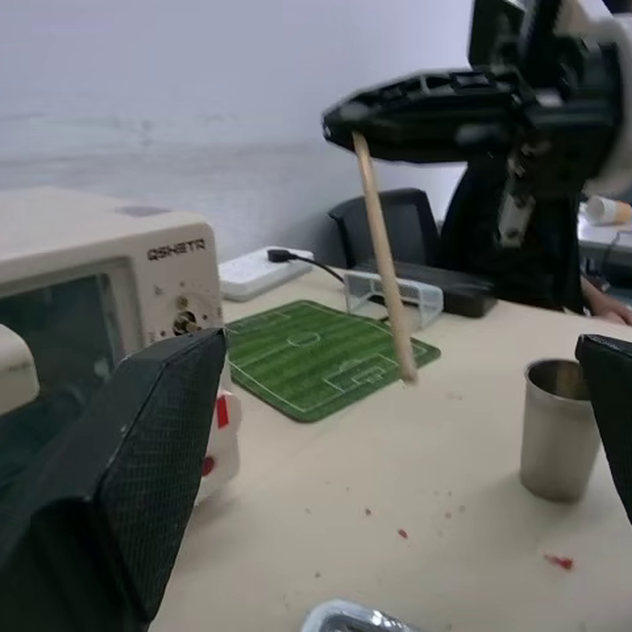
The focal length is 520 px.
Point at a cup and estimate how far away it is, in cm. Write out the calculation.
Location: (561, 440)
Endpoints: (557, 501), (565, 360)
Size in the image = √((565 − 557)² + (501 − 360)²) = 141 px
Real size ≈ 9.5 cm
Depth = focal length × real size ÷ size in the image = 520 × 9.5 ÷ 141 = 35.0 cm
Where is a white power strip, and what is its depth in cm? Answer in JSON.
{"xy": [249, 275], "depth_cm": 74.0}
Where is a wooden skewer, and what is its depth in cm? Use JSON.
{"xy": [369, 177], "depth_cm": 20.7}
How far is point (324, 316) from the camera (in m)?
0.653
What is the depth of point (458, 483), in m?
0.362
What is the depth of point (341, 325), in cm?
62.0
